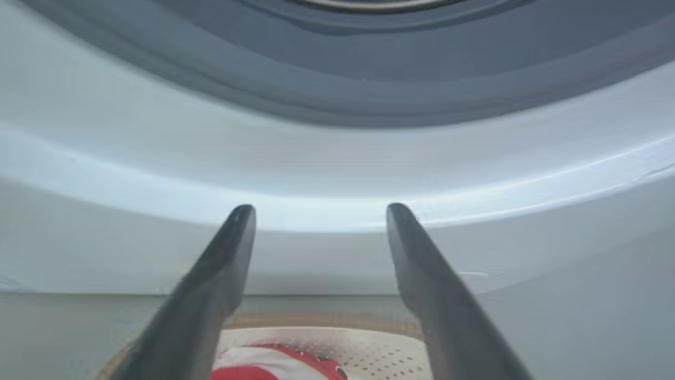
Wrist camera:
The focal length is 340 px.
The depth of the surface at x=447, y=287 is 7.8 cm.
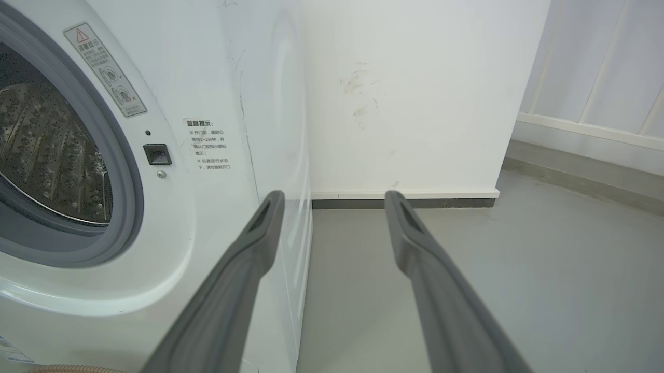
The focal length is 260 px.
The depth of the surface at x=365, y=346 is 55.3 cm.
